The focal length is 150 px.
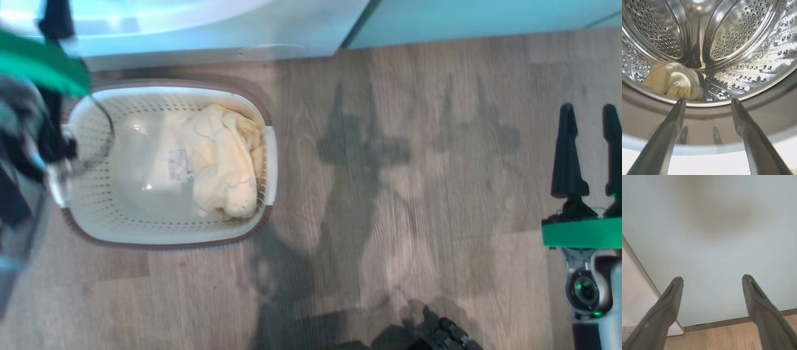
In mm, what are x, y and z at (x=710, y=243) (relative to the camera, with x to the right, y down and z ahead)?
(1, -33, 255)

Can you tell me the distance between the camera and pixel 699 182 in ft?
0.627

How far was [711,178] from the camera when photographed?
18.9 cm

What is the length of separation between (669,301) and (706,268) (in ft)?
0.692

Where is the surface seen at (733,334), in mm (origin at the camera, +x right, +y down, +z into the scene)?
(79, 243, 487)

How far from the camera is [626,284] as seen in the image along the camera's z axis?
0.992ft

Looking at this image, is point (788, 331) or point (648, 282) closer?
point (788, 331)

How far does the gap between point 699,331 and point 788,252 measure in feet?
1.308

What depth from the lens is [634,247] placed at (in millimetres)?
245

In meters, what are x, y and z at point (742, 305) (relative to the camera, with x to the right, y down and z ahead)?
(0.089, 0.115, 0.390)

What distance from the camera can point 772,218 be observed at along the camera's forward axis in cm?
23.3

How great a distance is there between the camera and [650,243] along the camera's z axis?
244 millimetres

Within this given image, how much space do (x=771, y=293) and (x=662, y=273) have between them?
26.9cm

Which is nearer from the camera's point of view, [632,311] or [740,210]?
[740,210]

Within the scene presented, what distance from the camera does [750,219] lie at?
9.11 inches

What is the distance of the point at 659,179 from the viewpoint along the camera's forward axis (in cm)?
18.5

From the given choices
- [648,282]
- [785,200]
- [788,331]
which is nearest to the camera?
[788,331]

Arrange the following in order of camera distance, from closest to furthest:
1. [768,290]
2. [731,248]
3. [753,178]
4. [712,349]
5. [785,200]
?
[753,178]
[785,200]
[731,248]
[768,290]
[712,349]

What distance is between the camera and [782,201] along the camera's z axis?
21.7 cm

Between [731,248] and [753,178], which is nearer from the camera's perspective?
[753,178]

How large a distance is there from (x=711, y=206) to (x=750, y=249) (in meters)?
0.110

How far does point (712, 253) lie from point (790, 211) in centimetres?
14.8

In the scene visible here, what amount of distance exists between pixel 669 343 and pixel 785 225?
1.651ft
